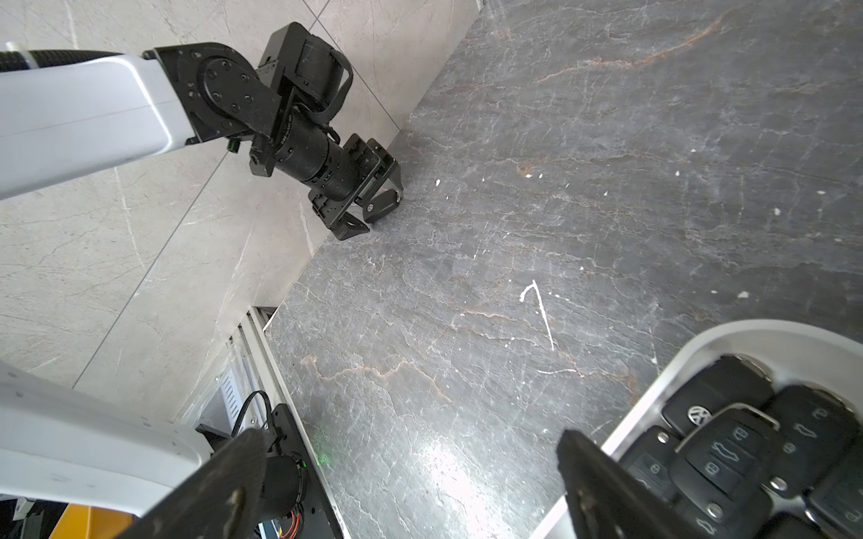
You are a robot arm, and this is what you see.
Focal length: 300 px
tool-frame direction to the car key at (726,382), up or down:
down
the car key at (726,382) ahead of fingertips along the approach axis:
95 millimeters
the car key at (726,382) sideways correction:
right by 217 millimeters
